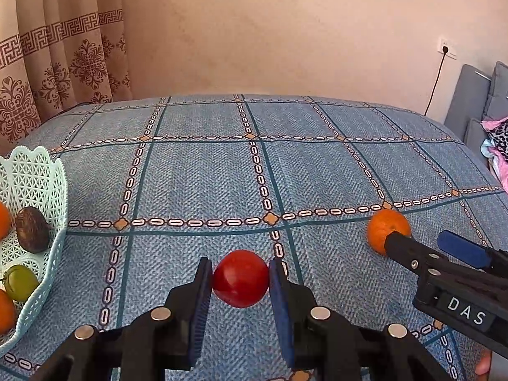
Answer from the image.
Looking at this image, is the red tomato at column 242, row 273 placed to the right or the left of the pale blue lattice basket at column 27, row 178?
right
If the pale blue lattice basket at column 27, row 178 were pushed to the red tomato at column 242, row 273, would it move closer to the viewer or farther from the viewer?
closer
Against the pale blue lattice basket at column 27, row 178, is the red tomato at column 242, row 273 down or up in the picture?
down
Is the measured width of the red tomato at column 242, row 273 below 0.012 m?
no
